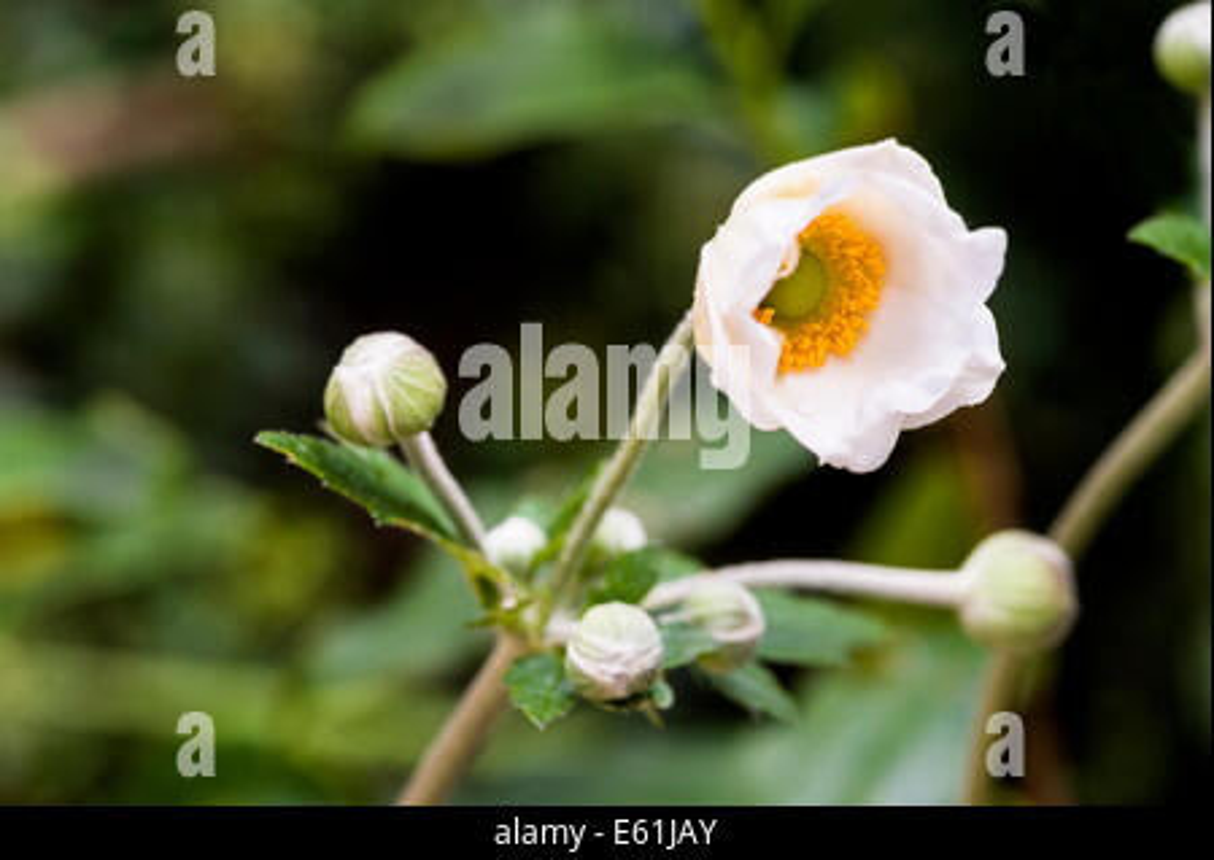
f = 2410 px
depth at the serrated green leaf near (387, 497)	13.2 inches
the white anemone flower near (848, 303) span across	1.6 inches
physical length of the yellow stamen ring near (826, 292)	0.9 inches
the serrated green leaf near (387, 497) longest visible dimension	1.6 inches
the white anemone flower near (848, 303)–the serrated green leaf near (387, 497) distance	2.7 inches
